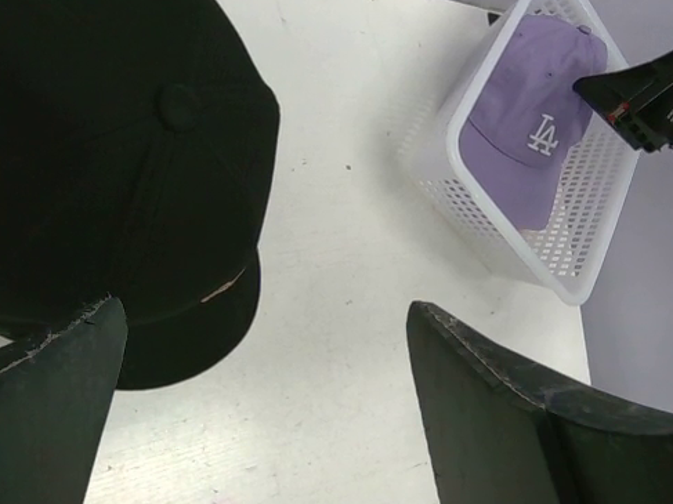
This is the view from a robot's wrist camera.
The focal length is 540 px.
Q1. How far are the gripper fingertips from the black cap seen at (33, 123) in cm? Format: JSON
A1. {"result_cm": 10.1}

